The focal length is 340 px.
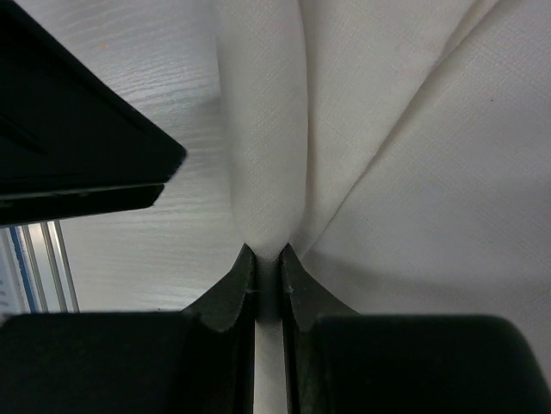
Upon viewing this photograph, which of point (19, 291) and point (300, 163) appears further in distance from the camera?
point (19, 291)

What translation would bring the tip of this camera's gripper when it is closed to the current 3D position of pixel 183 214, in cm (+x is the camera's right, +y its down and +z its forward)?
(-4.6, -1.7, 3.1)

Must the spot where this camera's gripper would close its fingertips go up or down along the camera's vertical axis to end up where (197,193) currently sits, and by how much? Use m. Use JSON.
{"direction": "up", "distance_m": 0.028}

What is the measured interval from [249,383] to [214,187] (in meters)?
0.094

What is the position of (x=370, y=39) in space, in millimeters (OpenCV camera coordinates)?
(34, -60, 118)

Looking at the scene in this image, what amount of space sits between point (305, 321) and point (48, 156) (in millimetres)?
72

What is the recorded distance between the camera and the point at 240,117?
0.432 ft

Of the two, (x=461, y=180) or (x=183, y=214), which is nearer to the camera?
(x=461, y=180)

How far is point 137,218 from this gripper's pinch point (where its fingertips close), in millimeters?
95

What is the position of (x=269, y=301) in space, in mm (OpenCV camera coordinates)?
(-2, 38, 137)

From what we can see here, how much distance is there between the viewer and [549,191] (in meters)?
0.102

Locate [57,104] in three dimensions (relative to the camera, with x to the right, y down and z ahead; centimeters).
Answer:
(-5.4, -2.5, 8.2)

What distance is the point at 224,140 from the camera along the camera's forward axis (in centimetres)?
15.7

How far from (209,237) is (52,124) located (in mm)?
101

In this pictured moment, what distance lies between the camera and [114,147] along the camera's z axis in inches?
3.49

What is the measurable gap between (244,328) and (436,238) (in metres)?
0.078

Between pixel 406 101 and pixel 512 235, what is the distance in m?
0.056

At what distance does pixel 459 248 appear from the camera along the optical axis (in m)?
0.117

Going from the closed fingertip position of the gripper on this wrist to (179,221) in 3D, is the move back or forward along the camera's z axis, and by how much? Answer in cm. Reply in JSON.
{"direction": "forward", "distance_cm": 3.4}

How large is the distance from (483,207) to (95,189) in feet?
0.391

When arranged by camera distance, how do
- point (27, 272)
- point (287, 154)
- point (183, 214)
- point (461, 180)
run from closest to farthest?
1. point (461, 180)
2. point (287, 154)
3. point (183, 214)
4. point (27, 272)

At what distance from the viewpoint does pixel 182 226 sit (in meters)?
0.182

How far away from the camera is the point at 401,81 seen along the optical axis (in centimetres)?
11.5

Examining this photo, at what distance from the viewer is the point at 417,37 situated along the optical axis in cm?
11.0

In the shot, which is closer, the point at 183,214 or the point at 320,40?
the point at 320,40

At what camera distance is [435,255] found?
12.2 centimetres

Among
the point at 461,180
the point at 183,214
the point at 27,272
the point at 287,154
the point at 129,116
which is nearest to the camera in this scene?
the point at 129,116
